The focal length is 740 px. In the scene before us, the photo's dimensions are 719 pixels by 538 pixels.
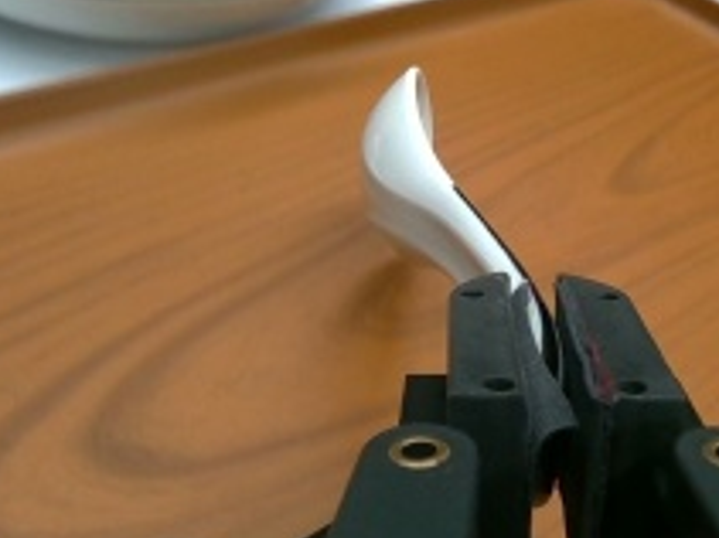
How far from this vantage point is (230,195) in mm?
221

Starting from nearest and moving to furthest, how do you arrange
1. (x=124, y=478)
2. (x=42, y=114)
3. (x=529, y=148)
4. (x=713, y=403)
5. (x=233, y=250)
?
(x=124, y=478) → (x=713, y=403) → (x=233, y=250) → (x=42, y=114) → (x=529, y=148)

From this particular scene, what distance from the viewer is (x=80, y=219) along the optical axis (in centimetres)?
20.8

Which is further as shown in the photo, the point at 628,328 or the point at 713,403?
the point at 713,403

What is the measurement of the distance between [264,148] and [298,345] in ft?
0.268

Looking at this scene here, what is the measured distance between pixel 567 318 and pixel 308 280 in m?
0.111

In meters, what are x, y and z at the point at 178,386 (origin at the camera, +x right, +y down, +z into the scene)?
(-0.040, 0.027, 0.172)

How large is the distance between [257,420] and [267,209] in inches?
2.86

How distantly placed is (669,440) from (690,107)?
0.811 ft

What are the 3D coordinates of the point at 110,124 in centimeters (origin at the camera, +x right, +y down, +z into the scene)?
(-7.4, -4.4, 23.9)

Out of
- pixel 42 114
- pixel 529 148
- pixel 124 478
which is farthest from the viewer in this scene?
pixel 529 148

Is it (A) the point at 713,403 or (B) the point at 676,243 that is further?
(B) the point at 676,243

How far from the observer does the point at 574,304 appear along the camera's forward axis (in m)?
0.100

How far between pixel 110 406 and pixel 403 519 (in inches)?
4.70

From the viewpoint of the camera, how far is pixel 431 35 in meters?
0.302

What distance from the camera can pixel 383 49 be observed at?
29.1cm

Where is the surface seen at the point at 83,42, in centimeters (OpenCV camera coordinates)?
(-9.5, -7.9, 27.7)

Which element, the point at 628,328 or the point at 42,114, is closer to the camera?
the point at 628,328

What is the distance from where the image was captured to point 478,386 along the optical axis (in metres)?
0.080

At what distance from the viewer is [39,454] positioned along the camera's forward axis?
157 millimetres

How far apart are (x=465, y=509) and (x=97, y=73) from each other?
0.699ft

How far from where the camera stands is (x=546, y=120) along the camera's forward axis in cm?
26.6

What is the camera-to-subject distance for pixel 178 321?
186mm
